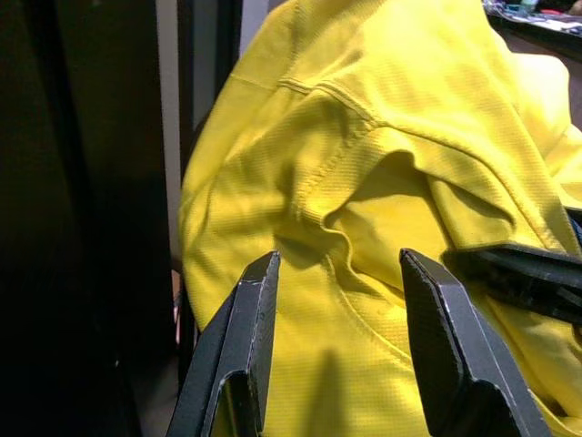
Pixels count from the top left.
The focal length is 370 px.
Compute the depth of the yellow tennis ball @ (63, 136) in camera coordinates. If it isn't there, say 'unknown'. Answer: unknown
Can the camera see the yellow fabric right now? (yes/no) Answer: Yes.
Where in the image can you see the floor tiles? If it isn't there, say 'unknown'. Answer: unknown
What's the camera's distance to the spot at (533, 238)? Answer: ~6.4 in.
